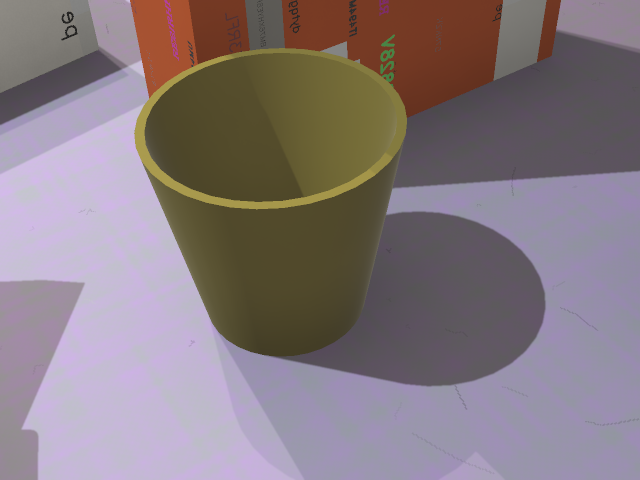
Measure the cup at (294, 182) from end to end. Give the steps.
True size ≈ 9.9 cm
Edges: (238, 53), (355, 322)
Size in pixels = √((355 − 238)² + (322 − 53)²) = 293 px
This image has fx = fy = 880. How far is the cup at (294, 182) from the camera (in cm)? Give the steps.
Depth = focal length × true size / size in pixels = 880 × 9.9 / 293 = 29.7 cm
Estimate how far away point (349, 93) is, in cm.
29.2
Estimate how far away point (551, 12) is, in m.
0.408
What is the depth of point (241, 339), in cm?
29.5
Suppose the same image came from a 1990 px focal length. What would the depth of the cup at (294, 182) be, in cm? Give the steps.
Depth = focal length × true size / size in pixels = 1990 × 9.9 / 293 = 67.2 cm
